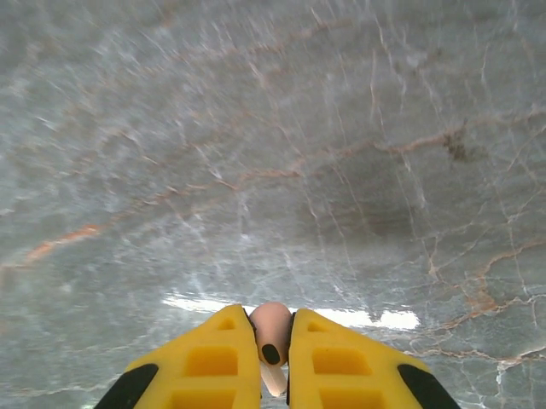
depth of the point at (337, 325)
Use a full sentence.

The point at (337, 325) has a depth from the camera of 79 millimetres.

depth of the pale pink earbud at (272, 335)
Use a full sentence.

The pale pink earbud at (272, 335) has a depth from the camera of 83 millimetres.

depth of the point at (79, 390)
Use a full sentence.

The point at (79, 390) has a depth from the camera of 193 millimetres.

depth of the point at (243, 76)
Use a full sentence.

The point at (243, 76) has a depth from the camera of 146 millimetres.

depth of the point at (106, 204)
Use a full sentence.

The point at (106, 204) has a depth from the camera of 172 millimetres.

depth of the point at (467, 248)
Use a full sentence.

The point at (467, 248) has a depth from the camera of 134 millimetres.

